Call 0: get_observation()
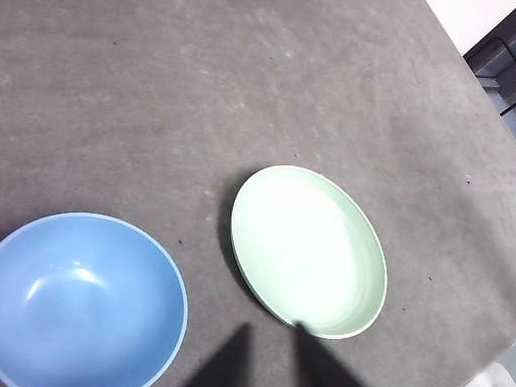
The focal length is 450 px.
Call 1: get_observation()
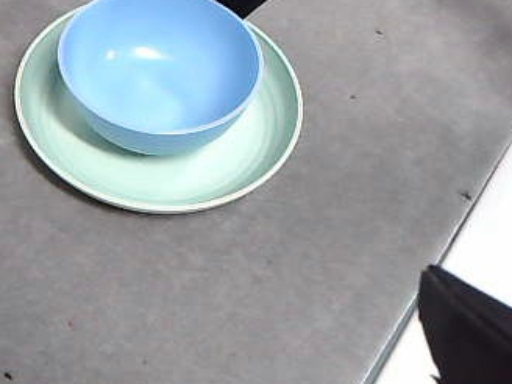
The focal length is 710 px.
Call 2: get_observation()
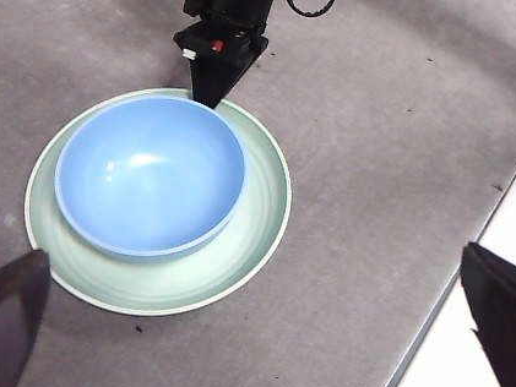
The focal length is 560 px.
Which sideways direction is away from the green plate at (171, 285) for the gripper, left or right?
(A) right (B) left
(A)
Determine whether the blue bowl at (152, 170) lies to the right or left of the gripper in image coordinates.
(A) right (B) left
(B)
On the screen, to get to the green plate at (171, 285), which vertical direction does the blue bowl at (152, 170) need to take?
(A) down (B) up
(A)
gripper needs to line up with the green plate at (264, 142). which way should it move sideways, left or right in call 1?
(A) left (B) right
(B)
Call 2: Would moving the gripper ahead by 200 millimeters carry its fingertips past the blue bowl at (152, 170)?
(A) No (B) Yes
(A)
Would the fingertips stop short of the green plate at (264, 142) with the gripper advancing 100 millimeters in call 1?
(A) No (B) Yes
(B)
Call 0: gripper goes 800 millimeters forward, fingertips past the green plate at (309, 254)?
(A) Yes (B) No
(A)
